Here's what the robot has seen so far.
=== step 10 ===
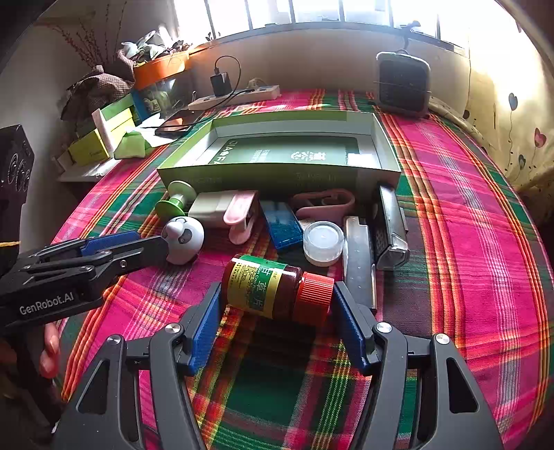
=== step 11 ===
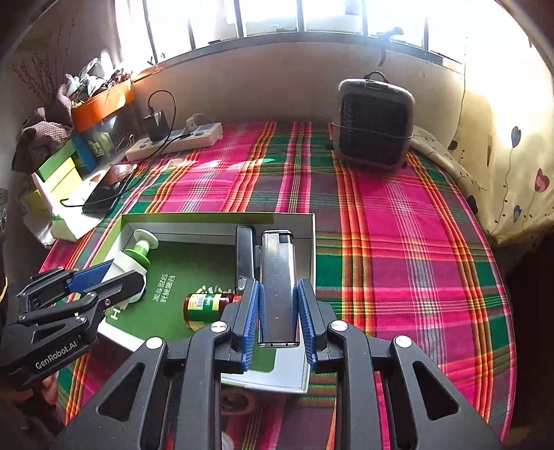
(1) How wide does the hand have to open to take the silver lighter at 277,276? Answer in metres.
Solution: roughly 0.018m
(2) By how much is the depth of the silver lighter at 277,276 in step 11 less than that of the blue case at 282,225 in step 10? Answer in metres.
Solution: 0.032m
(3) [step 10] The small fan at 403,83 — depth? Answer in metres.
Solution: roughly 0.271m
